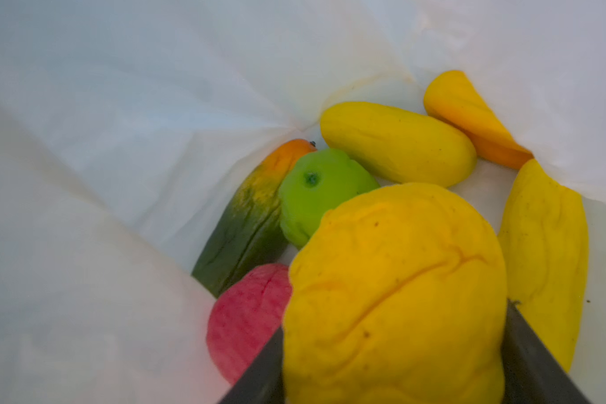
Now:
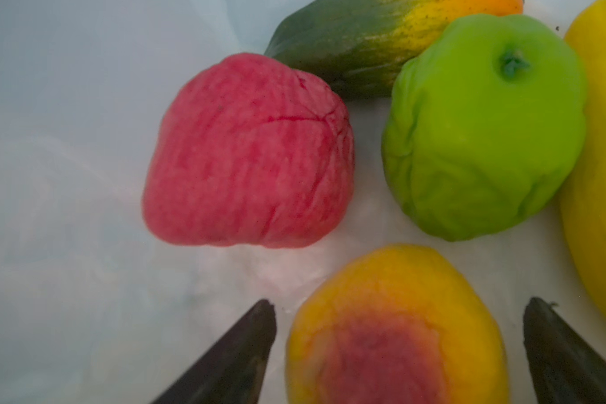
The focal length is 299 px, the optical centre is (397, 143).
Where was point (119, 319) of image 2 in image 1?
hidden
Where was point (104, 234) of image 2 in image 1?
hidden
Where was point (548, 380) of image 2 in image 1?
on the gripper
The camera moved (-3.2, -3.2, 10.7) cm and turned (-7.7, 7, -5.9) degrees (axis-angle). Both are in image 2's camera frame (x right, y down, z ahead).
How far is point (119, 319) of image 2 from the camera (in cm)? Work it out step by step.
Match in image 1: hidden, so can't triangulate
Depth ≈ 13.3 cm
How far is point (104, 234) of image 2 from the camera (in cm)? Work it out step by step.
Match in image 1: hidden, so can't triangulate
Depth ≈ 14.9 cm
